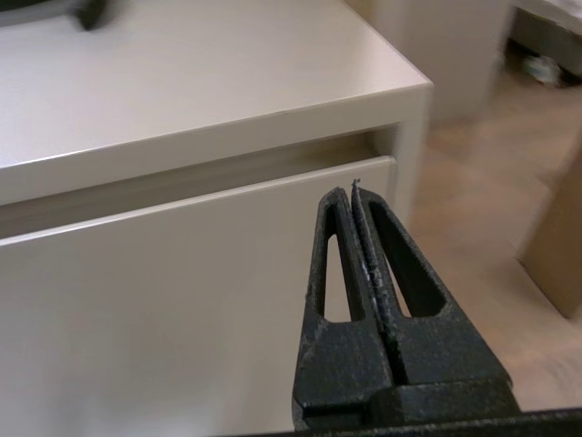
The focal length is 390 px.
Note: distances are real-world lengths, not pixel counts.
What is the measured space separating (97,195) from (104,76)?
0.341ft

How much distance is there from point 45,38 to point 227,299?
0.940ft

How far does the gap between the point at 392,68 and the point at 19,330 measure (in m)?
0.366

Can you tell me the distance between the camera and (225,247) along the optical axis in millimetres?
313

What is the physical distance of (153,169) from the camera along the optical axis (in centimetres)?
25.5

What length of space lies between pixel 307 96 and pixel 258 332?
25.0 cm

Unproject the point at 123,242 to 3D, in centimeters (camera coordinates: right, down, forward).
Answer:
(-12.3, 1.7, 28.4)

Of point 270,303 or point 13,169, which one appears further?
point 270,303

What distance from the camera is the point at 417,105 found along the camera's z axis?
0.278 metres

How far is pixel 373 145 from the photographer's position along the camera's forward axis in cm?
29.8

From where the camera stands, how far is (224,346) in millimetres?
413

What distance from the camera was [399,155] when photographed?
0.297m

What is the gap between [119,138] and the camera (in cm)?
25.0

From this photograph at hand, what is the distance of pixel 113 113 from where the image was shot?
26.7cm

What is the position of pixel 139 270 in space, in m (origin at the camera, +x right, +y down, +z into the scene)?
(-0.120, 0.041, 0.308)

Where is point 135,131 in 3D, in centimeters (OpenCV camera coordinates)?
(-10.2, -5.7, 25.4)

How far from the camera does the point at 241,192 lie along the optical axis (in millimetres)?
279

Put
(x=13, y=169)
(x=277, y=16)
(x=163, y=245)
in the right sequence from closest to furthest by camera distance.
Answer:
1. (x=13, y=169)
2. (x=163, y=245)
3. (x=277, y=16)

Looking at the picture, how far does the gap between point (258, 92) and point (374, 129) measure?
0.090 m

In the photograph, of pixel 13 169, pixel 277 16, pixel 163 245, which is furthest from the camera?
pixel 277 16

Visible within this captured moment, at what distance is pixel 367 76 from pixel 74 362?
0.363 meters

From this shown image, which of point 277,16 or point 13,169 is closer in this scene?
point 13,169
